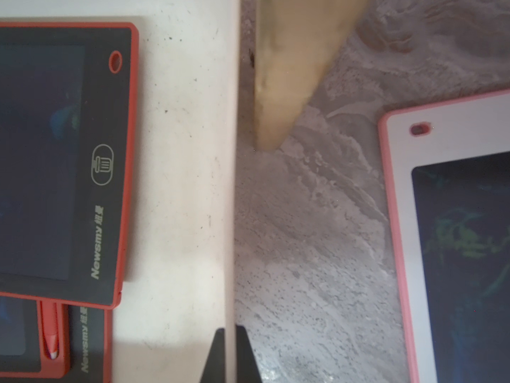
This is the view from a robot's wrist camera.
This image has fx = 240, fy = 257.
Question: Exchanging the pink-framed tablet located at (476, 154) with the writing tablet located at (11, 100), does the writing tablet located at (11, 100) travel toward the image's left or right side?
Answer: right

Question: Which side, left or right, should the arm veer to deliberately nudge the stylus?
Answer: left

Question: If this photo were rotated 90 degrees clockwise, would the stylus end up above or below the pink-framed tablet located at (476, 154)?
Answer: above

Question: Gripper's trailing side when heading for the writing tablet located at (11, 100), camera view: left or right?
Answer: right

